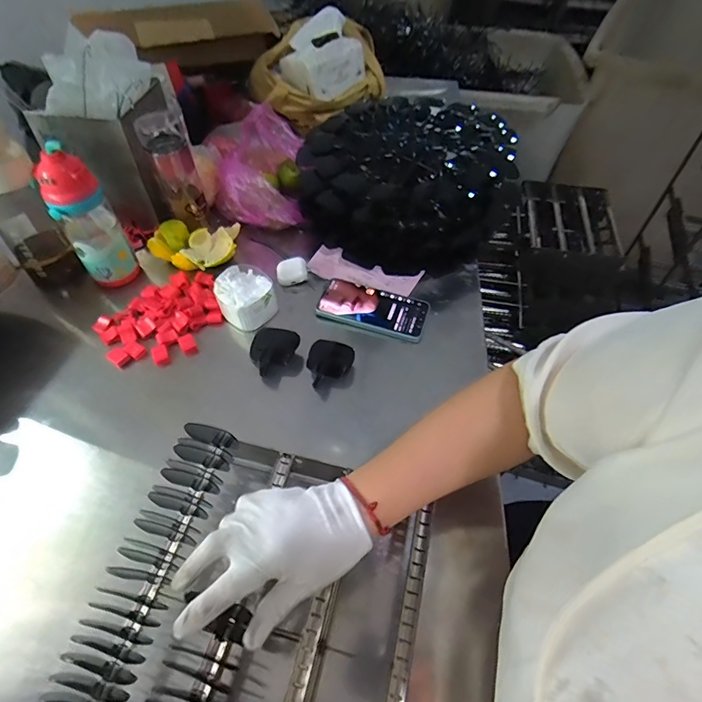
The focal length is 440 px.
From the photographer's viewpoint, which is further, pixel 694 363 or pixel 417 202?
pixel 417 202

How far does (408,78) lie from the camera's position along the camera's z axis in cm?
120.5

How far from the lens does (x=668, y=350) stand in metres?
0.241

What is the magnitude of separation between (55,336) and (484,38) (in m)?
1.430

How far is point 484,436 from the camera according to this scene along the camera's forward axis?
393mm

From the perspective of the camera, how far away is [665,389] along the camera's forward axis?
0.231 meters

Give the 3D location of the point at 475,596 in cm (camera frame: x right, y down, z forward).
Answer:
(13.1, 25.6, 45.9)

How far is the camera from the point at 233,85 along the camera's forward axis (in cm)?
95.3

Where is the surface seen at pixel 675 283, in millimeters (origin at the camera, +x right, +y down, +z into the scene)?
(952, -200, 1290)

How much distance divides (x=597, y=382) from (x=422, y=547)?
0.221 m

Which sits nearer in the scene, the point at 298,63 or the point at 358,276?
the point at 358,276

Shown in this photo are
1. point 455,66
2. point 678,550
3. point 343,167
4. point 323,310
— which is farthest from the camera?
point 455,66

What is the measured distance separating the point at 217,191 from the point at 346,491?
0.617 metres

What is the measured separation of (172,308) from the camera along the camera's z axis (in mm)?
656

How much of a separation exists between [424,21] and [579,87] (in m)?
0.558

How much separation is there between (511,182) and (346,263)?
319 mm

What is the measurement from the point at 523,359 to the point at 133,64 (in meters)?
0.737

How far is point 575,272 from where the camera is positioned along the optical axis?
1.204 metres

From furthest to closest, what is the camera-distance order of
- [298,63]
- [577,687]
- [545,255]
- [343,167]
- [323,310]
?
[545,255] > [298,63] > [343,167] > [323,310] > [577,687]

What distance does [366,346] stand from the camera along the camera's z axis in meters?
0.634

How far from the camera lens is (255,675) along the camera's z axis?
0.460 metres

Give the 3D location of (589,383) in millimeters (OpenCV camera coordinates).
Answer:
(168, 23, 310)

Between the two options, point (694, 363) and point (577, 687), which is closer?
point (694, 363)
